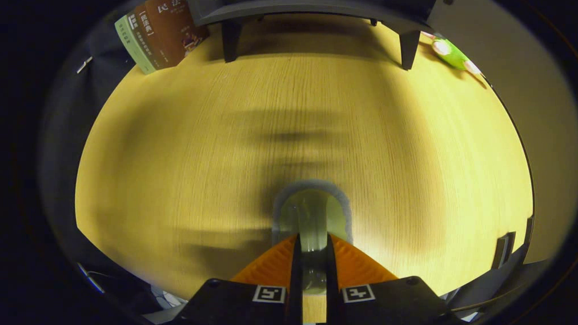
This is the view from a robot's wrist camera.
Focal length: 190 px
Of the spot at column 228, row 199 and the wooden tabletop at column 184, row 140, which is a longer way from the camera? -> the wooden tabletop at column 184, row 140
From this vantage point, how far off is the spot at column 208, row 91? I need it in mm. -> roughly 226 mm
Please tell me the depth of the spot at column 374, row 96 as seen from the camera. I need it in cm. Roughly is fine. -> roughly 20 cm
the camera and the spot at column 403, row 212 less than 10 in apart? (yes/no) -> yes
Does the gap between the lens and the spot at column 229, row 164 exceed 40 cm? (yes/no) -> no
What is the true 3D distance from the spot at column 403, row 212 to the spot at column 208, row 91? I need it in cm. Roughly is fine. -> roughly 29 cm
